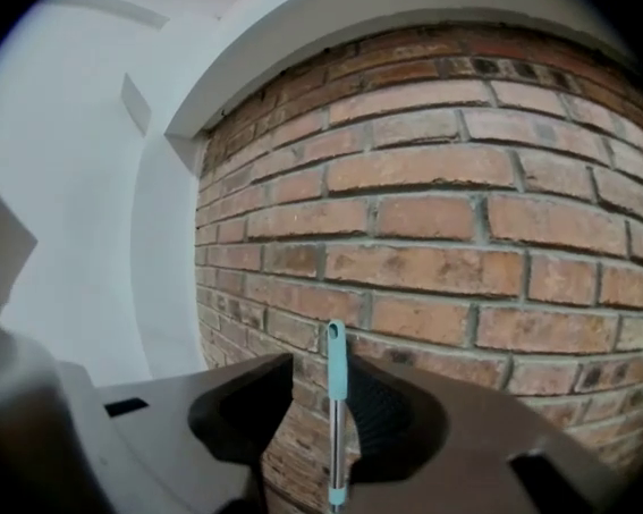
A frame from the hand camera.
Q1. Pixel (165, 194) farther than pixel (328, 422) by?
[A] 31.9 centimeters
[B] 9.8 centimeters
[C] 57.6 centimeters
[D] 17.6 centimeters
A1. D

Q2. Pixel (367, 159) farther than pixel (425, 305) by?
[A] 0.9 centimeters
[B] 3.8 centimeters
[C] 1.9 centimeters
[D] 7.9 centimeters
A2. B

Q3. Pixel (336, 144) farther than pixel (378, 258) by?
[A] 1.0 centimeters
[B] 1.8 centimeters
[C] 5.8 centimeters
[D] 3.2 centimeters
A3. D

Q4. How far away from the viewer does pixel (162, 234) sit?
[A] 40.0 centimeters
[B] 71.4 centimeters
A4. A

